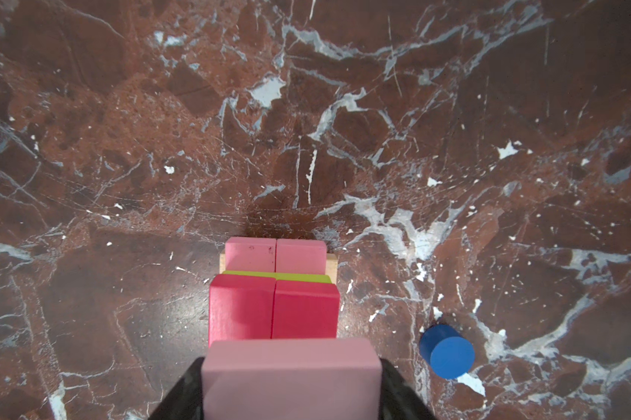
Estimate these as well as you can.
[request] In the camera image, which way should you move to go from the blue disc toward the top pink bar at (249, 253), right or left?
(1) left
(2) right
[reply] (1)
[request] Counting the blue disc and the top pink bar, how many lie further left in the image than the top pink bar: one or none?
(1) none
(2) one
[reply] (1)
